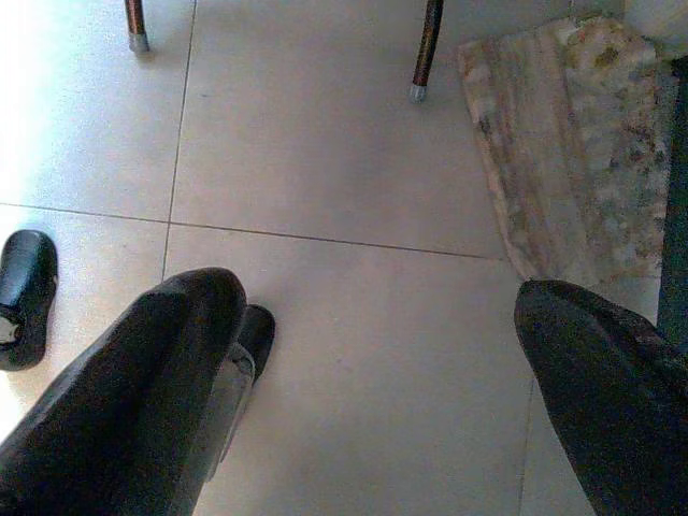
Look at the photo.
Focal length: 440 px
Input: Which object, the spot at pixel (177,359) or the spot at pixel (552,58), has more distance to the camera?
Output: the spot at pixel (552,58)
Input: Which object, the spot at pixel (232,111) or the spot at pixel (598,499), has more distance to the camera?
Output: the spot at pixel (232,111)
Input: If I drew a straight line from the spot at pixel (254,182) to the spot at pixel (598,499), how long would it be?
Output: 589 millimetres
